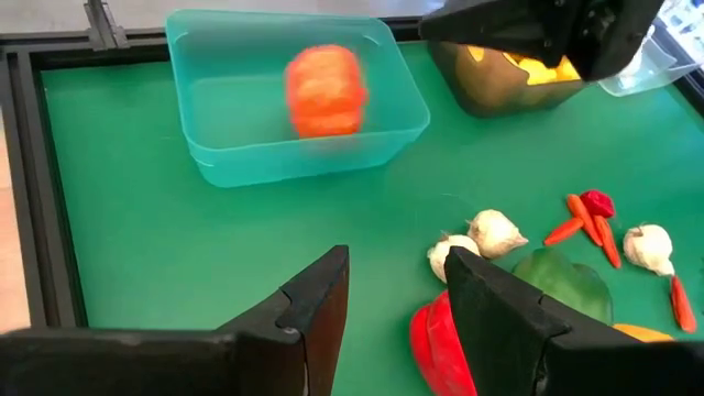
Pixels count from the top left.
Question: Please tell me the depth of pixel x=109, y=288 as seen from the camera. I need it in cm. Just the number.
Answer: 23.0

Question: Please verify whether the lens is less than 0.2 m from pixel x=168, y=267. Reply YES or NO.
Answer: NO

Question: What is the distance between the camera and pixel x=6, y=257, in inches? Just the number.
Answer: 8.6

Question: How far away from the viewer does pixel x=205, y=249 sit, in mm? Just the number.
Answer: 259

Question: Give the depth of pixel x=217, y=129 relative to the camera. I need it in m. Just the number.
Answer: 0.300

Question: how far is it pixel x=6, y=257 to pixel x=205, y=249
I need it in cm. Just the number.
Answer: 11.5

